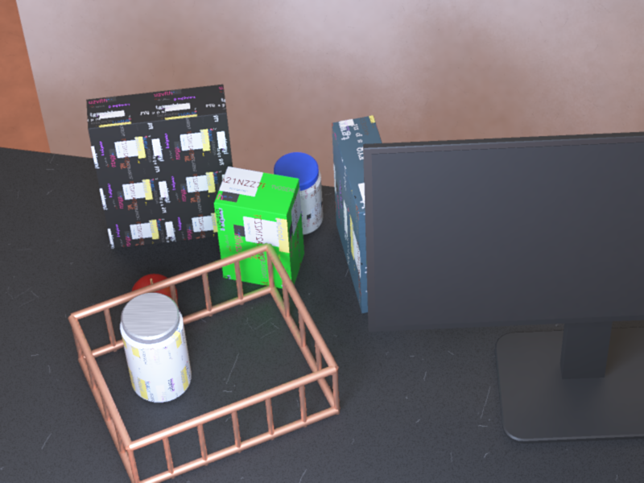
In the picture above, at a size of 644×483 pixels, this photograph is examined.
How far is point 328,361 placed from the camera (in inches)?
92.39

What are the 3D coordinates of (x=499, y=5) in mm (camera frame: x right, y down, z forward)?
(266, -354, 2808)

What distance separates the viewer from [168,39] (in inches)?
118.16

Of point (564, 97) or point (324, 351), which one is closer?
point (324, 351)

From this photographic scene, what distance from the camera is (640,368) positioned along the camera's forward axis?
7.986 ft

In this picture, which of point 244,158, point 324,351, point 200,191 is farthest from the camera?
point 244,158

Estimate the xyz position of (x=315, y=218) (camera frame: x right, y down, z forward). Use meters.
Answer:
(-0.009, -0.032, 2.586)

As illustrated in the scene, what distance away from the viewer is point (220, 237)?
249.4cm

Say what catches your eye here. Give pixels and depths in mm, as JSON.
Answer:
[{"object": "jar", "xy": [155, 347], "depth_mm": 2341}]

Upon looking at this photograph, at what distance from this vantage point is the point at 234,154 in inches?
125.72

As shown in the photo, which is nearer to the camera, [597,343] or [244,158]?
[597,343]

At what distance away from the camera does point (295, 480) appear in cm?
235.9

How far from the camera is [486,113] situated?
9.838 ft

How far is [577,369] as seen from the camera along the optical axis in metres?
2.41

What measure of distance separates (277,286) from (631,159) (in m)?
0.64

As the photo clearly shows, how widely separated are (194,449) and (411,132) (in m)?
0.86

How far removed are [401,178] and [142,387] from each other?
0.52 m

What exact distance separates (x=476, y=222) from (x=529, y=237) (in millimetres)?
71
